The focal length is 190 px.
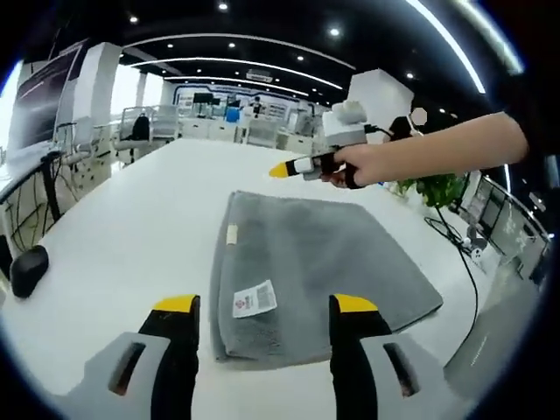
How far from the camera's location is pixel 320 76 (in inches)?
161.10

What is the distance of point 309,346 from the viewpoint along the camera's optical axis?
5.60 inches

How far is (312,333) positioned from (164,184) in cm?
42.0

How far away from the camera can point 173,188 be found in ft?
1.224

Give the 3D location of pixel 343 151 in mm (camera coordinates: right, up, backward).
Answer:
(106, 92, -255)

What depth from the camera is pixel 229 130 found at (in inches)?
98.44

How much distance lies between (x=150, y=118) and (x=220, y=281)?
297.1cm

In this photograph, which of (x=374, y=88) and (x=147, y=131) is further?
(x=374, y=88)

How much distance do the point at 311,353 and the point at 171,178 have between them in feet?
1.518

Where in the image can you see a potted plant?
(433, 186)

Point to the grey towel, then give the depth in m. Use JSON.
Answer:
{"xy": [314, 271], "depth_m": 0.240}

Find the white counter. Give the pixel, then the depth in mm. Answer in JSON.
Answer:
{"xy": [131, 236], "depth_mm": 213}

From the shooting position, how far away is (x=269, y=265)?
23.5cm

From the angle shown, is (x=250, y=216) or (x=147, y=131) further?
(x=147, y=131)

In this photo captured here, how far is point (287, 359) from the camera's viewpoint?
0.420 feet

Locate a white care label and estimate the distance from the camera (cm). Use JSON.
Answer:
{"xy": [254, 298], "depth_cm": 17.7}

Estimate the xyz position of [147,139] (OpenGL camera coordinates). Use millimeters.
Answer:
(-1723, 1003, -1970)

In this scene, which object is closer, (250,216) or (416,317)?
(416,317)

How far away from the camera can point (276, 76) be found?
466.3cm

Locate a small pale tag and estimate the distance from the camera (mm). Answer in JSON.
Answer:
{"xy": [233, 234], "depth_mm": 276}

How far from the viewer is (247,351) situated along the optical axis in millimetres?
129

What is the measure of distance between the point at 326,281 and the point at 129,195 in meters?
0.405
